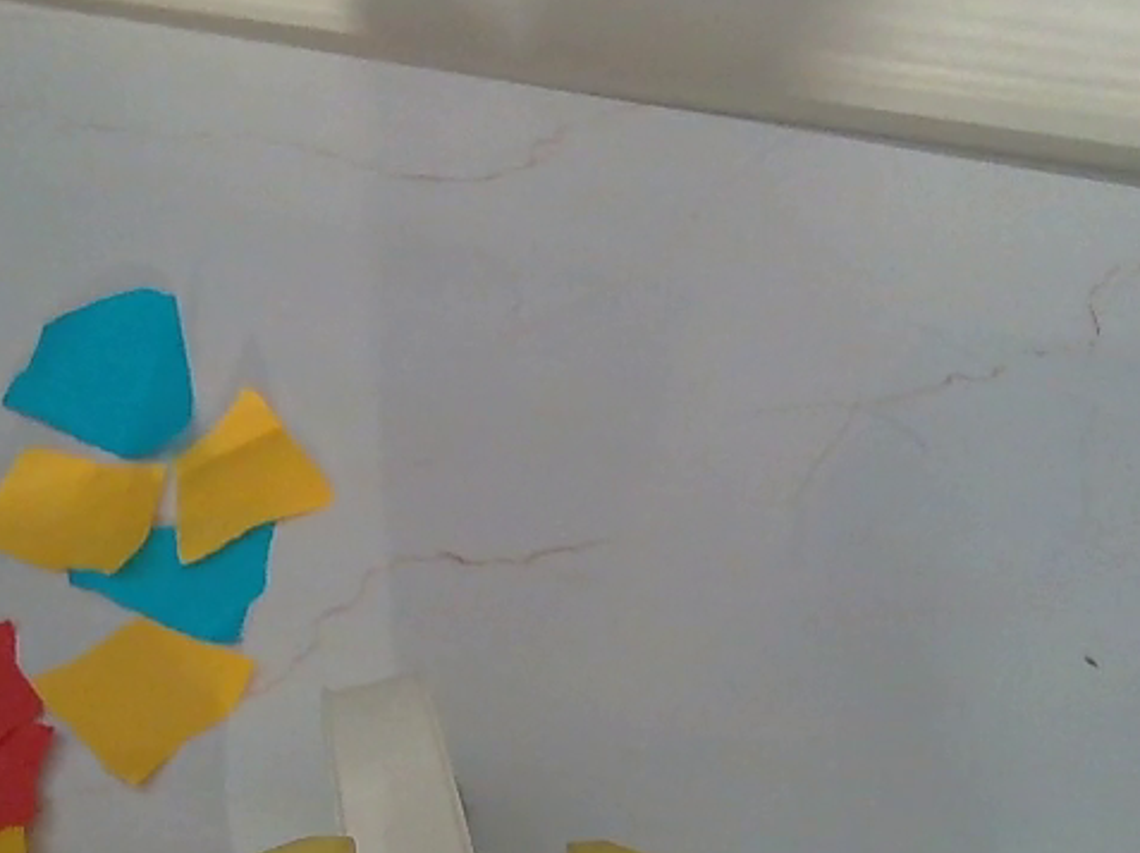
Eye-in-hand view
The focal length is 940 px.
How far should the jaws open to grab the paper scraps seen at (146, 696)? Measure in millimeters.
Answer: roughly 42 mm
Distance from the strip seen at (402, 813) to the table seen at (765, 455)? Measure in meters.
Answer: roughly 0.204 m
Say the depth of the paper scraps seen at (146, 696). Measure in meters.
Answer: roughly 0.272 m
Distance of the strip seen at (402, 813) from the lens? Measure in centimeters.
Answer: roughly 16.4 cm
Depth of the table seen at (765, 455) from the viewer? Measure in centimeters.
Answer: roughly 31.4 cm
